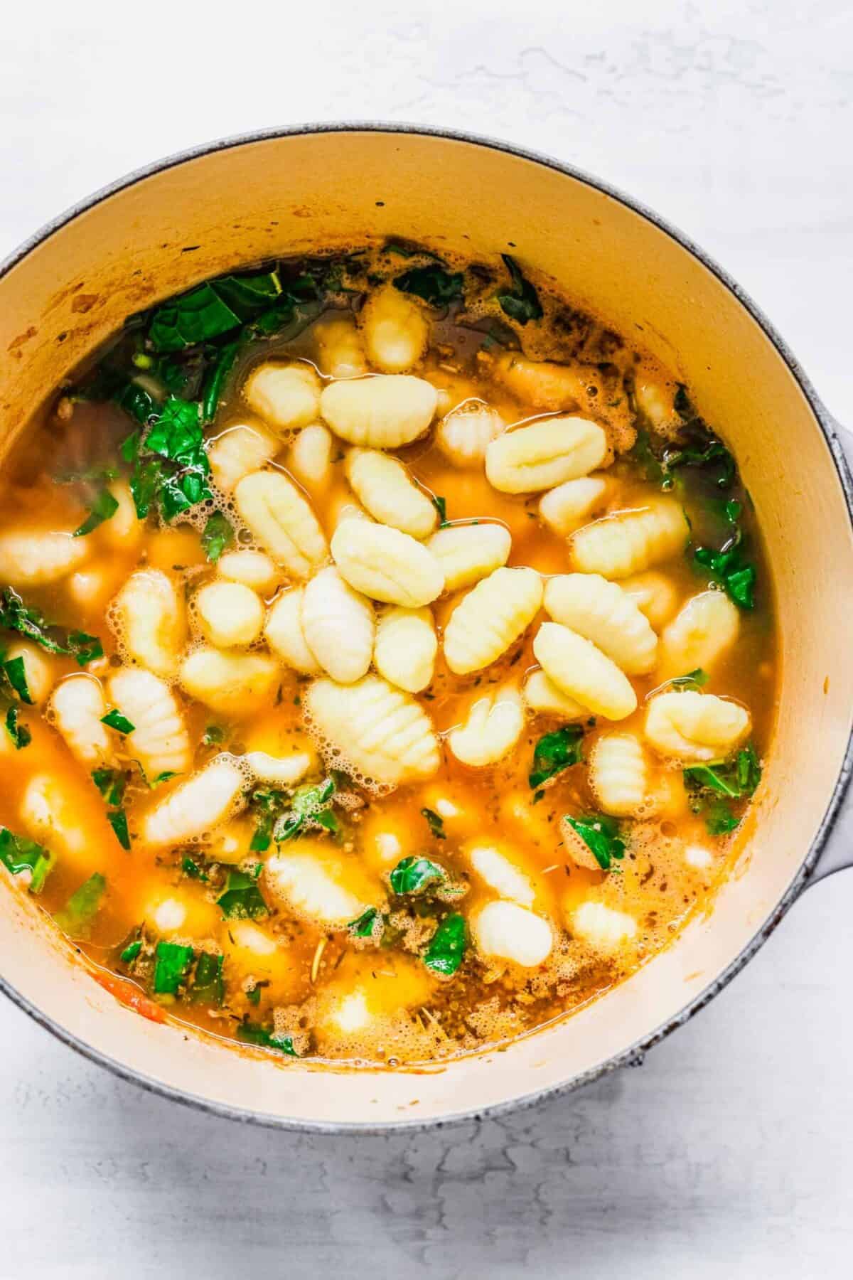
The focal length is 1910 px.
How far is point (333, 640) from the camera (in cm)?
47.0
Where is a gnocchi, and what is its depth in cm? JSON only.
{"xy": [545, 454], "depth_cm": 47.7}
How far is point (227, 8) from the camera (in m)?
0.49
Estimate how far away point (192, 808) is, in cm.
47.5
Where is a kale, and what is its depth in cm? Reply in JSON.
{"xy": [723, 787], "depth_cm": 48.7}
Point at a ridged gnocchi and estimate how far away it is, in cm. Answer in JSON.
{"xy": [375, 729], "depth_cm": 47.2}
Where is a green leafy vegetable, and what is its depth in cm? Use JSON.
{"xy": [190, 320], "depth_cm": 49.7}
